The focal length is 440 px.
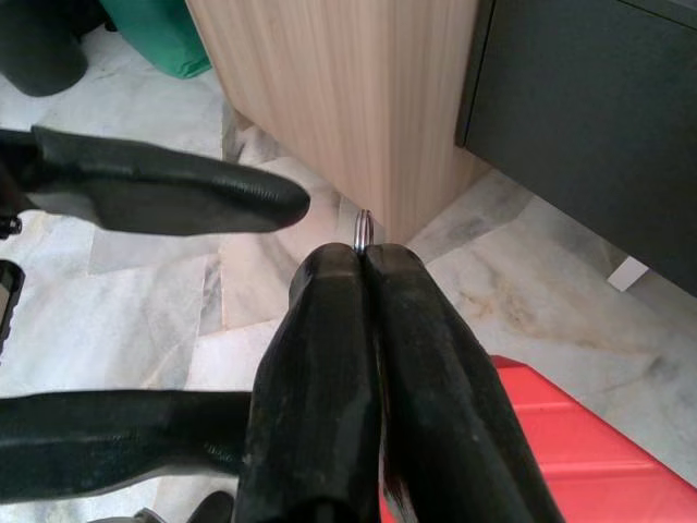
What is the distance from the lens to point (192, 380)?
34.03 inches

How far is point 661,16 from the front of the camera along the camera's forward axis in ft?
1.423

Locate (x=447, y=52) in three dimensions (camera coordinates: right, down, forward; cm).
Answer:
(14.4, -29.2, 62.4)

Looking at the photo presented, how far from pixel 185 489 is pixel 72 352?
39.5 cm

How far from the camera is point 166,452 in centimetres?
9.4

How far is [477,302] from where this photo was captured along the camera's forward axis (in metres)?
0.891

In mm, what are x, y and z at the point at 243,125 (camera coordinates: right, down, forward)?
(-279, -357, 1191)

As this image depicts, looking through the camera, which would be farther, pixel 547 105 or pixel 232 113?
pixel 232 113

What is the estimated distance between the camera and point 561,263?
916 millimetres

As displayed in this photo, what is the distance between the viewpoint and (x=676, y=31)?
0.431m

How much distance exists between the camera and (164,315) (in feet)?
3.097

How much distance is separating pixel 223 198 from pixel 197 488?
0.798 metres

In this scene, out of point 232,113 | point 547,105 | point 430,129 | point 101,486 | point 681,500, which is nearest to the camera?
point 101,486

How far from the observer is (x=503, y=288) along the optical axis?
0.901 m

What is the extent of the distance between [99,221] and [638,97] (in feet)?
1.902

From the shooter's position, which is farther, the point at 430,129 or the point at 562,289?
the point at 562,289

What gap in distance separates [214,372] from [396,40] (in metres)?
0.678

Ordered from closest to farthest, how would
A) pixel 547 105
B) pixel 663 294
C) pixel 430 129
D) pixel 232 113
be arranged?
pixel 547 105 → pixel 430 129 → pixel 663 294 → pixel 232 113

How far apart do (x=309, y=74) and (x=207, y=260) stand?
1.629ft

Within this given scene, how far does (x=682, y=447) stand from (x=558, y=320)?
0.903ft

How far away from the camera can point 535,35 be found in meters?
0.546

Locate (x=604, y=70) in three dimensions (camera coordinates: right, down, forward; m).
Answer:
(0.304, -0.219, 0.510)

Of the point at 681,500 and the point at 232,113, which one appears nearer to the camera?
the point at 681,500
